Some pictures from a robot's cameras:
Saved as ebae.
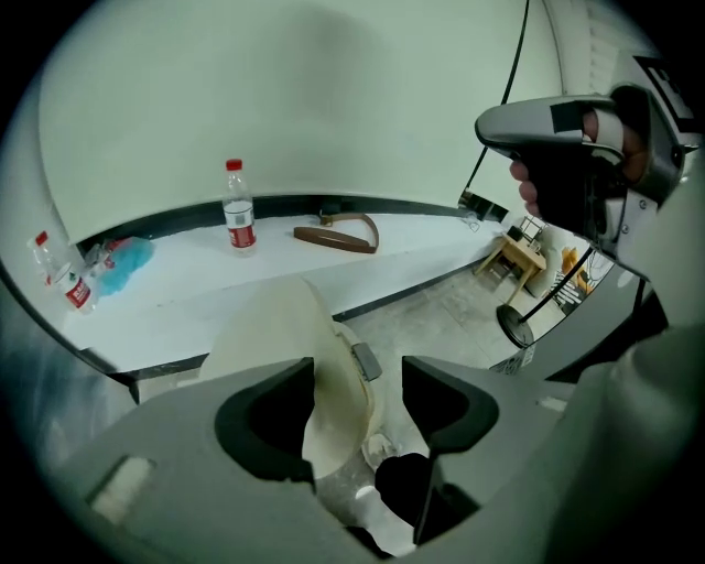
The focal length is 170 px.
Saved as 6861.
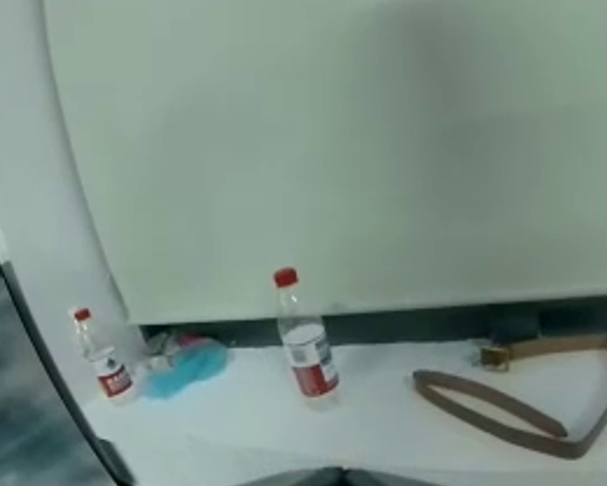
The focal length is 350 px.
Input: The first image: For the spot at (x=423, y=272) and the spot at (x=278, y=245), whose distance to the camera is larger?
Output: The spot at (x=423, y=272)
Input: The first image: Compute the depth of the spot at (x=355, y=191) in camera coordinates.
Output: About 20.6 inches
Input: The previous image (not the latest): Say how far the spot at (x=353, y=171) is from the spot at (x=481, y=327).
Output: About 45.6 inches
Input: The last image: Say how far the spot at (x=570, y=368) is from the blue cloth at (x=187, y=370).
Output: About 29.2 inches
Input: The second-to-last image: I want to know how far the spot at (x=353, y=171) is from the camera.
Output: About 18.4 inches
